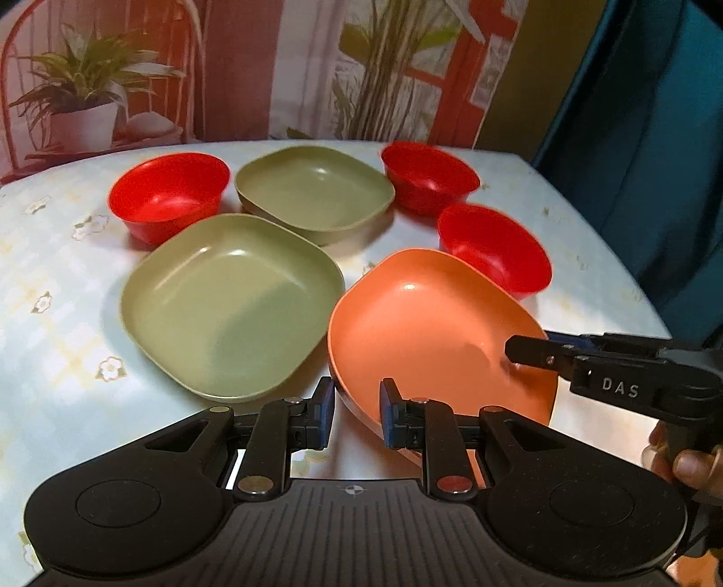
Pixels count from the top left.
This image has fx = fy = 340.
closer one (pixel 122,58, the square orange plastic plate at 425,334) = the square orange plastic plate at 425,334
foreground pick, pixel 427,87 vs pixel 378,349 = pixel 378,349
distance camera to pixel 599,124 = 0.443 m
pixel 190,451 vs pixel 281,281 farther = pixel 281,281
